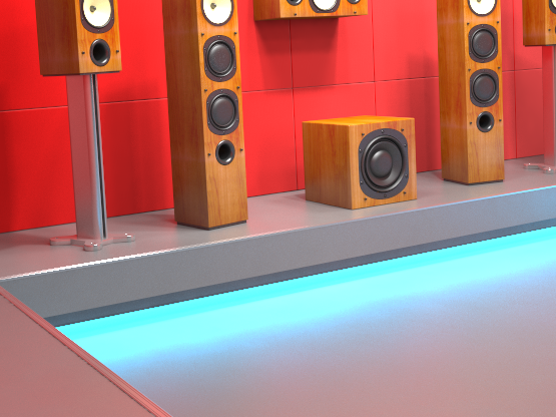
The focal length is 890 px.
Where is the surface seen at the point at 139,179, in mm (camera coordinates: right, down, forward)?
(-613, -126, 3911)

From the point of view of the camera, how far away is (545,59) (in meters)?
4.60

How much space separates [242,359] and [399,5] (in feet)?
8.08

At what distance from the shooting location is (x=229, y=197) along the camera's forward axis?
3.54 meters

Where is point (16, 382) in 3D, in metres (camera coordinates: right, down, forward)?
(-0.57, 0.38, 1.93)

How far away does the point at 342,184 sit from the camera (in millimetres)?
3825

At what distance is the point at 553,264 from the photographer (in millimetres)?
3772

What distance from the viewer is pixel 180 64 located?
346 cm

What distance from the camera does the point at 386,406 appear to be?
238cm

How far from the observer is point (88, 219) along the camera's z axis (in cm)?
331

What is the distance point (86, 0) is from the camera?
3105 mm

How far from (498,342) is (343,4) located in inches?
74.4

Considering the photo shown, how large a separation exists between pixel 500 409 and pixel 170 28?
1.93 meters

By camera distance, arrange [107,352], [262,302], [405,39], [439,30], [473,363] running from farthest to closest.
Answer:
1. [405,39]
2. [439,30]
3. [262,302]
4. [107,352]
5. [473,363]

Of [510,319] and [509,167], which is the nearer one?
[510,319]

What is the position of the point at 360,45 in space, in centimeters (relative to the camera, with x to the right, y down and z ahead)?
(41, -82, 447)

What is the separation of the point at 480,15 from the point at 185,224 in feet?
5.68

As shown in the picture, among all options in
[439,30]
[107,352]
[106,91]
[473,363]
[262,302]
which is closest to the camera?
[473,363]

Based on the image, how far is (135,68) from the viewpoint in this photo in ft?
12.6

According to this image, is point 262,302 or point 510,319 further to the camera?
point 262,302

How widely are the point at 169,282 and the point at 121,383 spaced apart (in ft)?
4.18

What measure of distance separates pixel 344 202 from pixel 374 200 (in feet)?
0.43

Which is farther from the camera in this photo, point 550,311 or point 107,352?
point 550,311
